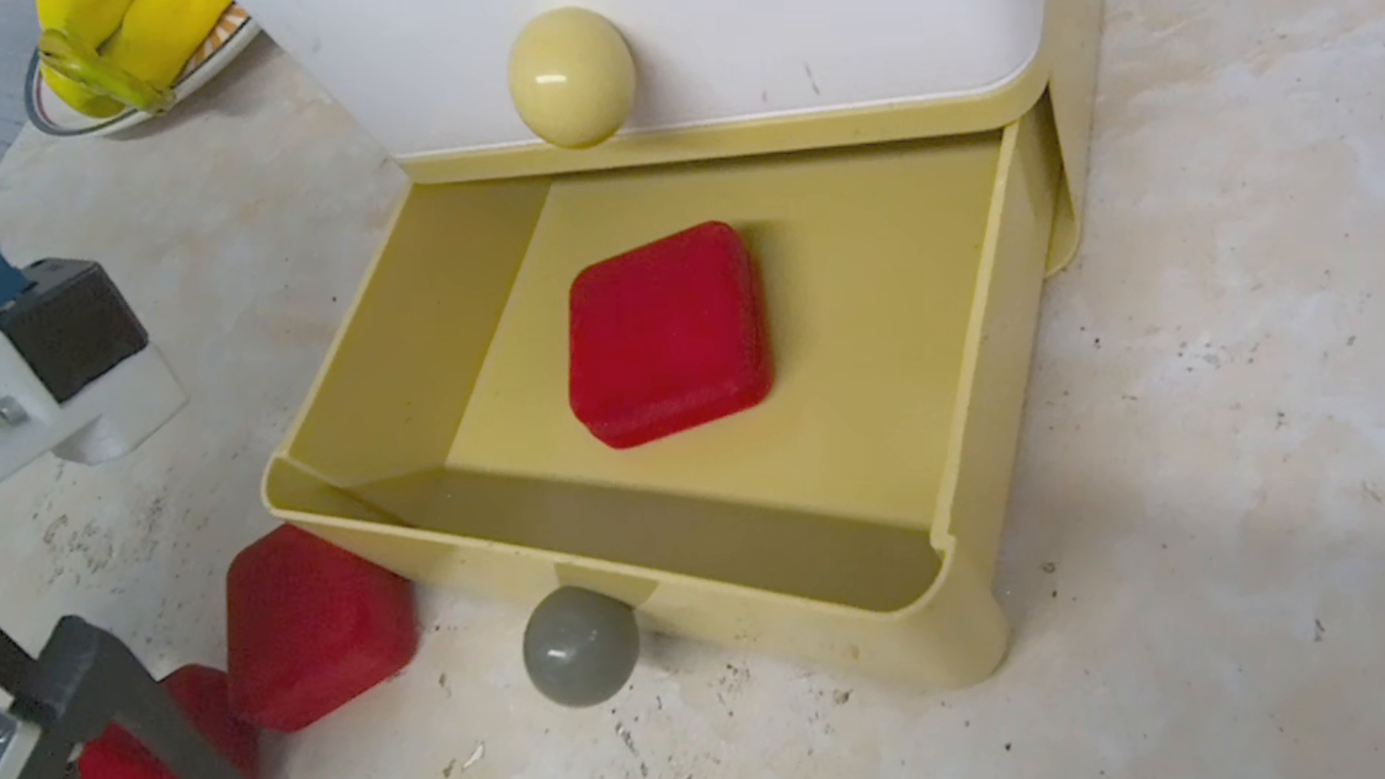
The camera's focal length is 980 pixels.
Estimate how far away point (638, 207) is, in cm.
34.2
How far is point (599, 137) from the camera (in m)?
0.230
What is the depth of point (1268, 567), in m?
0.225
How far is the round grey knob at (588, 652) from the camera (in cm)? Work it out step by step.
Physical size ≈ 2.8 cm
Opposite edges: (523, 632), (634, 666)
Size in pixels = √((634 − 523)² + (666 − 632)²) = 116 px
Depth = focal length × physical size ÷ size in pixels = 980 × 2.8 ÷ 116 = 23.7 cm
